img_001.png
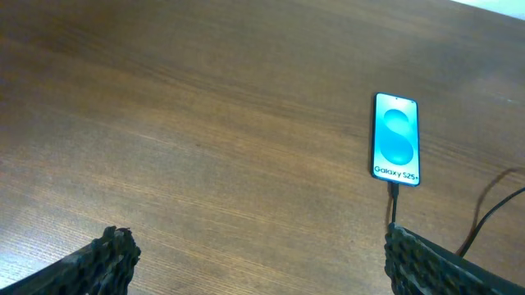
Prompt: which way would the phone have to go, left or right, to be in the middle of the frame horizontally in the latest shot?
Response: Left

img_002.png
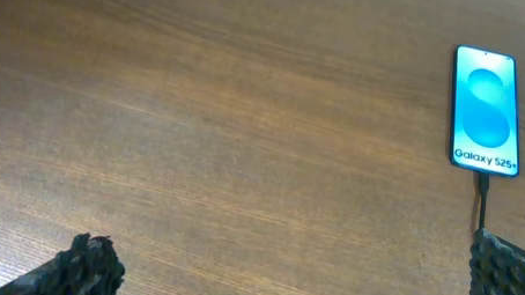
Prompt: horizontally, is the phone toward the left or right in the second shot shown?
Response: Right

